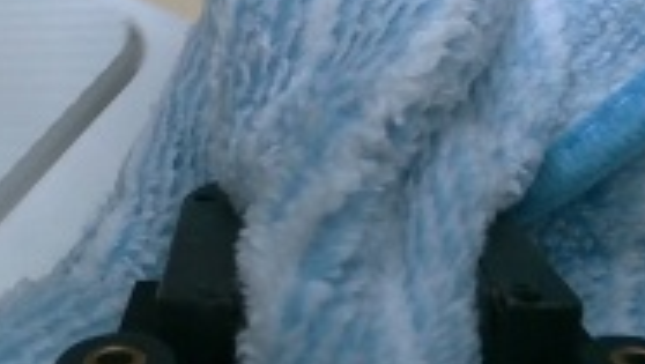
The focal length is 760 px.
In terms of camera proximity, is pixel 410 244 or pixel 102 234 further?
pixel 102 234

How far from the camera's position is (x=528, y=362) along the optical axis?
72 mm

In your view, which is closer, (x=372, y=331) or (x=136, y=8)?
(x=372, y=331)

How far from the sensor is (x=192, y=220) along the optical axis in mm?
83

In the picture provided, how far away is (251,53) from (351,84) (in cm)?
1.2

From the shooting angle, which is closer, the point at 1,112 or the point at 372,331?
the point at 372,331

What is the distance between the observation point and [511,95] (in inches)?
3.27

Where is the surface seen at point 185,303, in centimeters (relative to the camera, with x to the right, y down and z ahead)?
(-1.3, 1.1, 6.9)

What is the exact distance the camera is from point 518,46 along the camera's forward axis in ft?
0.28

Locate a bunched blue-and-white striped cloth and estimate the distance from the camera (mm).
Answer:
(365, 157), 73 mm

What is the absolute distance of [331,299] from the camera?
7.1 centimetres

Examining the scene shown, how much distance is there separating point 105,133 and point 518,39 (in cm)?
8.0

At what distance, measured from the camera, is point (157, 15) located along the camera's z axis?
0.15 m

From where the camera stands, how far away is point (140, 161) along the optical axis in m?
0.10

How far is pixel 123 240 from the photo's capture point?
0.10m

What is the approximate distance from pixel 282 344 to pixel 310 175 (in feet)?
0.05

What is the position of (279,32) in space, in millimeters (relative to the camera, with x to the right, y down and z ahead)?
(-5, -15, 78)

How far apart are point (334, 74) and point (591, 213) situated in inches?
1.68
